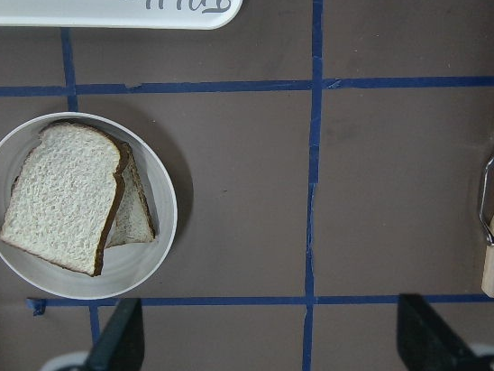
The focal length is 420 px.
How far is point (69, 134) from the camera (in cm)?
40.4
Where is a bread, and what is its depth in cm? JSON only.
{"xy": [68, 185], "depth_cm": 40.3}
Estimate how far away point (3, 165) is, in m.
0.420
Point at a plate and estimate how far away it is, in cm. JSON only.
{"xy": [131, 263], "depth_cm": 45.0}
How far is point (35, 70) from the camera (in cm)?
41.6
